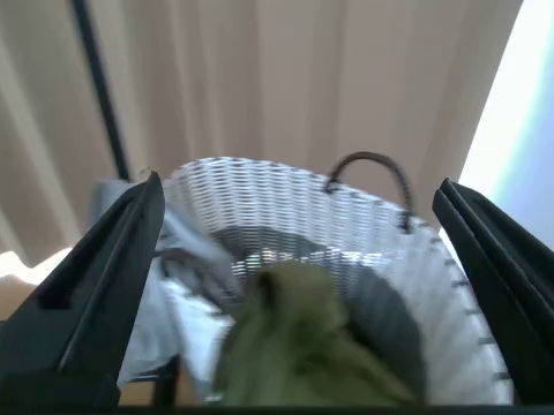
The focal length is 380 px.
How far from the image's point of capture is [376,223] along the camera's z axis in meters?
0.555

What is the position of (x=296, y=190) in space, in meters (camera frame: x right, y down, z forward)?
(0.031, -0.026, 0.608)

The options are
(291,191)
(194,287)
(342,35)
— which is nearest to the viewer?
(194,287)

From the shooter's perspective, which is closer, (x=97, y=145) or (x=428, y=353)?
(x=428, y=353)

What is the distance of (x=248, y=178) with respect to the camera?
0.632 metres

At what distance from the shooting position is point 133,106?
0.777 meters

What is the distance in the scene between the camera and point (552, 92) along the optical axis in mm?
627

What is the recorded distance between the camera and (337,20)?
2.449ft

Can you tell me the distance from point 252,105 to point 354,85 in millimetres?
233

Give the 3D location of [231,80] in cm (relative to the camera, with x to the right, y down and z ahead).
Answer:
(-9.4, -26.2, 77.5)

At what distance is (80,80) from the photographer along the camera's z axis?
2.393 ft

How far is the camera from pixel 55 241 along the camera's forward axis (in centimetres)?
95.6

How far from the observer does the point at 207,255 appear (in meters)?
0.402

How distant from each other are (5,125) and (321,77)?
661 mm

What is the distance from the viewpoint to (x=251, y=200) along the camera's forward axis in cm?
64.3

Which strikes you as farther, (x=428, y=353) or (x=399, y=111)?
(x=399, y=111)

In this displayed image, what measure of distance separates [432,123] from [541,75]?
0.272 metres

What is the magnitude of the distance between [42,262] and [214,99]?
65.2 centimetres

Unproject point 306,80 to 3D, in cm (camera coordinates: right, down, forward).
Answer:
(6.3, -27.2, 80.7)

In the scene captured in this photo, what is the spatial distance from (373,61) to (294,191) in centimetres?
39.7

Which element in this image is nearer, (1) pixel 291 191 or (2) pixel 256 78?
(1) pixel 291 191

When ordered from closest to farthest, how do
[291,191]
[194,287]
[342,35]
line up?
[194,287], [291,191], [342,35]

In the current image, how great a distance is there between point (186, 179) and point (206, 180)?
33 millimetres
